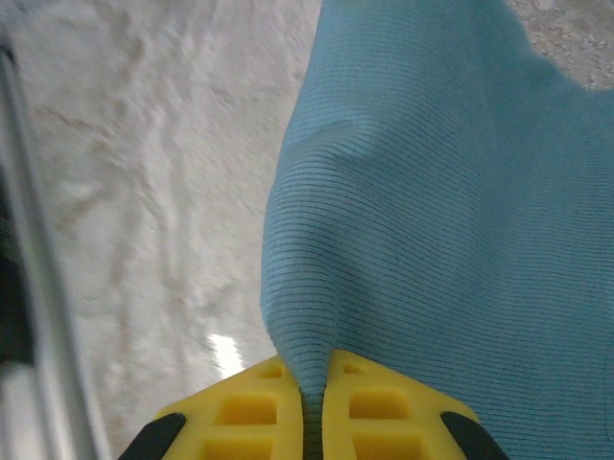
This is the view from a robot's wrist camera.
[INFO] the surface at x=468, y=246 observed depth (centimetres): 14
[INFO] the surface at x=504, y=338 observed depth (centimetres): 14
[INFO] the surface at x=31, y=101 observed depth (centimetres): 35
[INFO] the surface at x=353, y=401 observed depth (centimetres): 7
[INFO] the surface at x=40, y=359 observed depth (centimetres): 24
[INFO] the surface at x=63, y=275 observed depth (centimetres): 26
